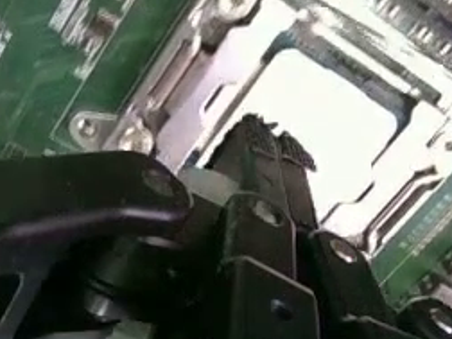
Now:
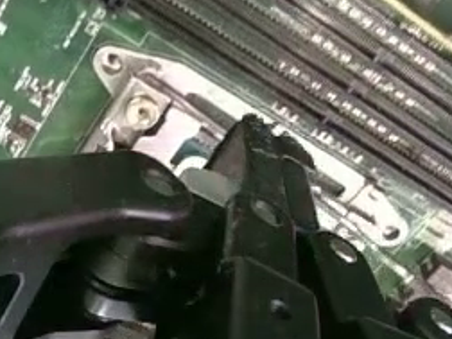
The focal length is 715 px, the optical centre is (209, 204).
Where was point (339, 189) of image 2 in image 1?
[436, 95]
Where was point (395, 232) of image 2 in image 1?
out of view
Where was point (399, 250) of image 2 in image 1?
out of view
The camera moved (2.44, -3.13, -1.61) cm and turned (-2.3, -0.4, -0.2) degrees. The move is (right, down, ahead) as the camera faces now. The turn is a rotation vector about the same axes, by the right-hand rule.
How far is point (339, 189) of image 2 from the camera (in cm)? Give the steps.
Same point in image 1: (436, 95)
Lens distortion: small
Corrected for the turn = (436, 95) rotated by (2.3, 0.4, 0.2) degrees = (444, 66)
Shift in y = 66 - 189 = -123 px
Pixels from centre = 66 - 204 = -138 px
Depth = (focal length * move down - pixels from centre * move ahead) / shift = (715 * (-3.13) - (-138) * (-1.61)) / (-123) = (-2237.95 - 222.18) / (-123) = -2460.13 / (-123) = 20.0 cm
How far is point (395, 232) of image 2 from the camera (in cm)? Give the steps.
Same point in image 1: out of view, so can't triangulate
Depth by eye ~ 21.0 cm
